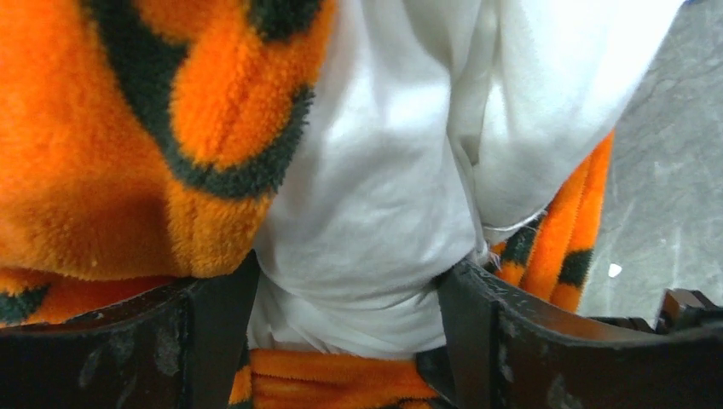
As far as I can tell, the spot at pixel x=407, y=212 is ten centimetres from the camera.
The estimated distance from the spot at pixel x=335, y=357 to the spot at pixel x=556, y=290 is nine centimetres.
Between the spot at pixel x=517, y=231 and the spot at pixel x=130, y=204, the one that lies farther from the camera is the spot at pixel x=517, y=231.
The camera sees the spot at pixel x=335, y=357 at a depth of fourteen centimetres.
